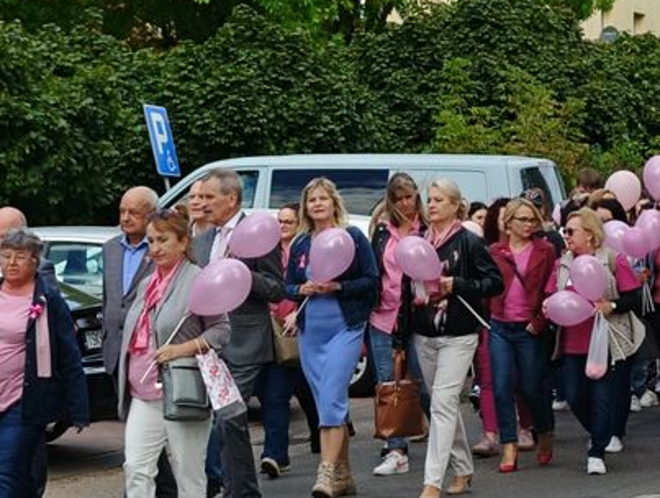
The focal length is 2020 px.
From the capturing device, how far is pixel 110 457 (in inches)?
564

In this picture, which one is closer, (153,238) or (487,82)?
(153,238)

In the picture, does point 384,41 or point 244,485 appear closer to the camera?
point 244,485

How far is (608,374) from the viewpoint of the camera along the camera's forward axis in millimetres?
13129

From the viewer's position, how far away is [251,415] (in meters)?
16.8

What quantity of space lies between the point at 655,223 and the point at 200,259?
12.0ft

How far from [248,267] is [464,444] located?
2.22 meters

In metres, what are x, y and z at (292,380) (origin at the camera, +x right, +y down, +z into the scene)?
(-0.23, 0.82, 12.53)

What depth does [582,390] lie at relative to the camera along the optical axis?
44.1 feet

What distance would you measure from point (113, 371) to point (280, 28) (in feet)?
64.0

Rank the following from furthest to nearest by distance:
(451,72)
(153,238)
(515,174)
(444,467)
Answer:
(451,72), (515,174), (444,467), (153,238)

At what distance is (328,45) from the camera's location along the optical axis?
3370 cm

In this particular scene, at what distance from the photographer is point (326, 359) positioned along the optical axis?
37.4 ft

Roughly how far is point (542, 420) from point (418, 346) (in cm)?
187

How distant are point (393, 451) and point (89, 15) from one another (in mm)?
16703

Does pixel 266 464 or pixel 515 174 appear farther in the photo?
pixel 515 174

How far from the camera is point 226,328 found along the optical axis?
9.56 m

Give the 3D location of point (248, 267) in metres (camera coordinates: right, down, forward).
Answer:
(-0.42, 0.10, 10.38)

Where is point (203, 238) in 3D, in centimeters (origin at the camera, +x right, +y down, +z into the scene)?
(-70, -6, 1127)

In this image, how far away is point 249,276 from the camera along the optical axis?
9565 mm

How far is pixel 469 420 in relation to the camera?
1639cm

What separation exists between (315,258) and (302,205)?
71cm

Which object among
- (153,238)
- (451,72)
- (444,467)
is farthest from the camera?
(451,72)
